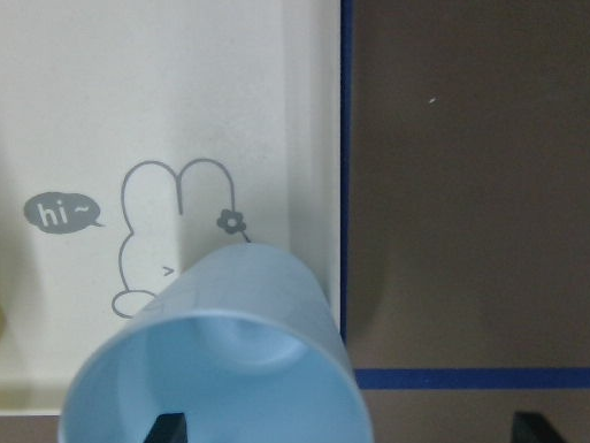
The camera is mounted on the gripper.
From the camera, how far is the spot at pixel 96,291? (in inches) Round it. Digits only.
8
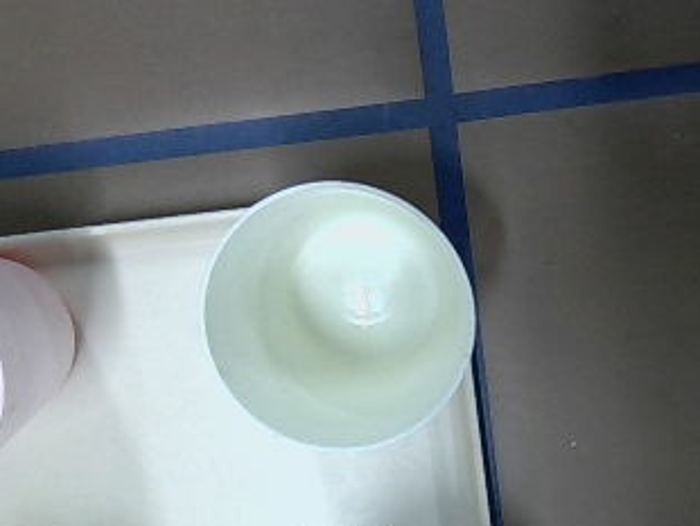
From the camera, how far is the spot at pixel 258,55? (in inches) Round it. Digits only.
15
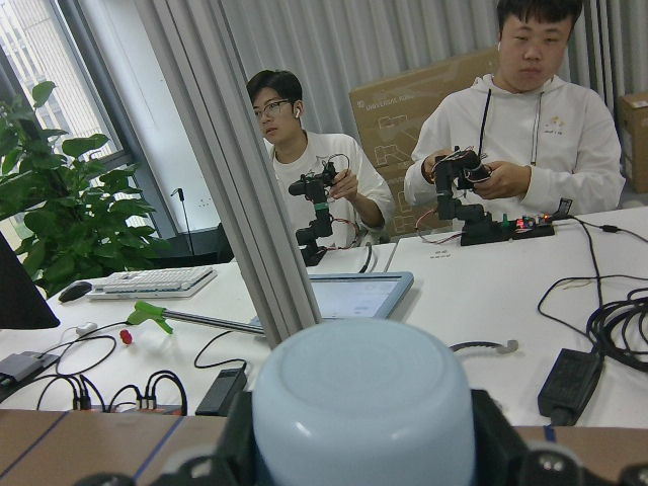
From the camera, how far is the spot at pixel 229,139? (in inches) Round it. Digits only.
17
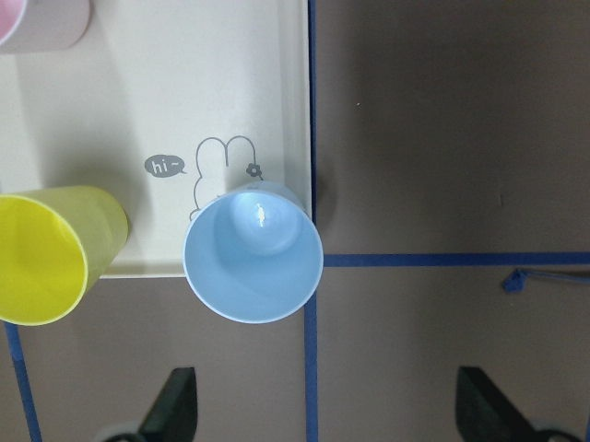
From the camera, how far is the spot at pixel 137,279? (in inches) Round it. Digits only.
13
